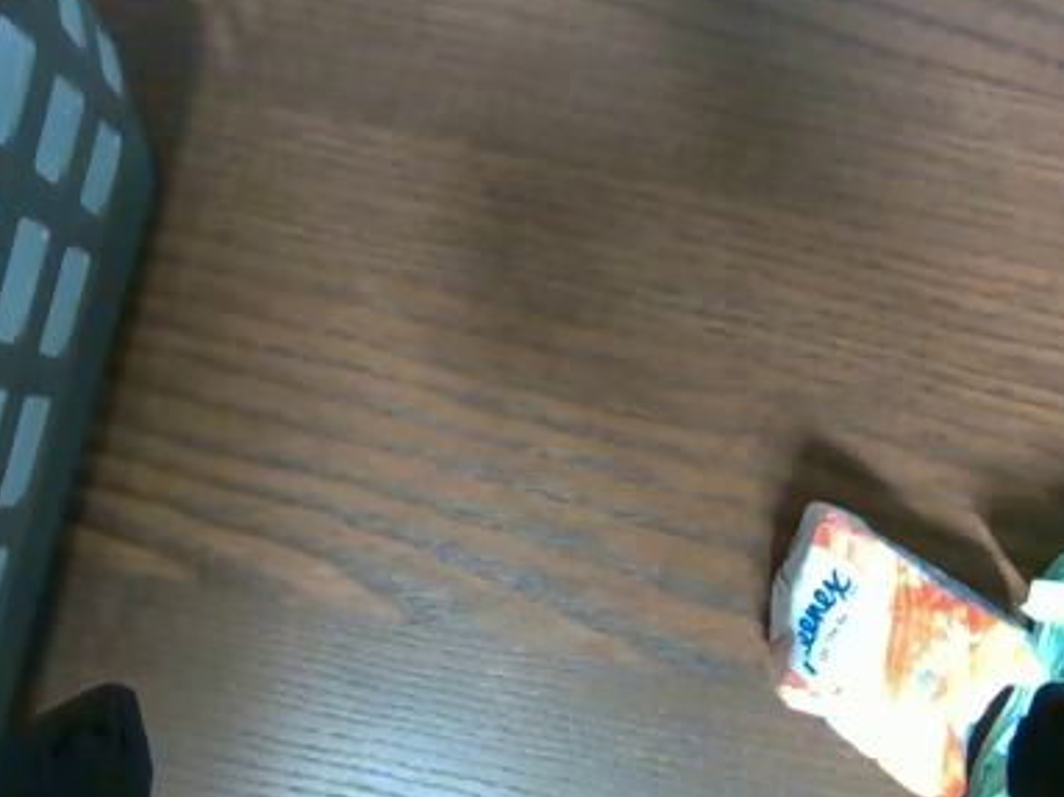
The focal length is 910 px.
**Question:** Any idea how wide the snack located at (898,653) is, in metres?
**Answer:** 0.058

